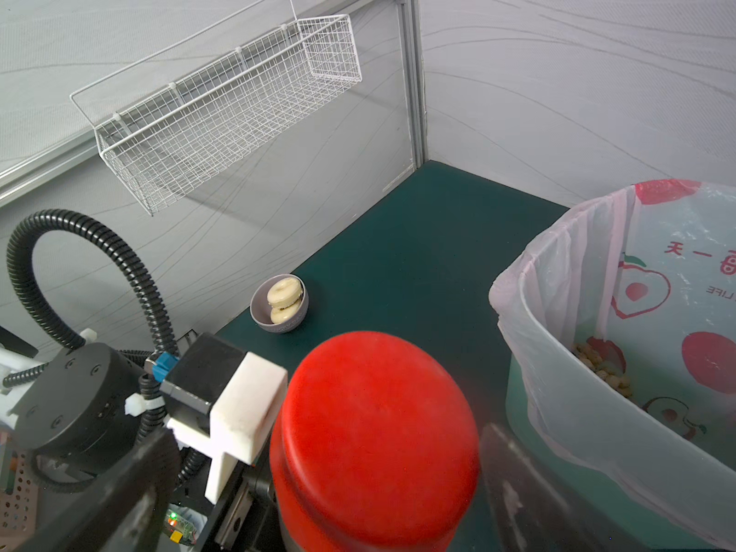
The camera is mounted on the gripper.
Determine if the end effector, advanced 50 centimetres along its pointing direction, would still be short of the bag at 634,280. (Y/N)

N

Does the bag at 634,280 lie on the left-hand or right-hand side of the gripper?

My answer: right.

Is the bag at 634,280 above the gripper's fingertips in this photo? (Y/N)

Y.

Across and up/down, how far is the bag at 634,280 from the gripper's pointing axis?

It's 31.2 centimetres right and 6.3 centimetres down in the gripper's frame.

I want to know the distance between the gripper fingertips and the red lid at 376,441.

I estimate 1.6 centimetres.

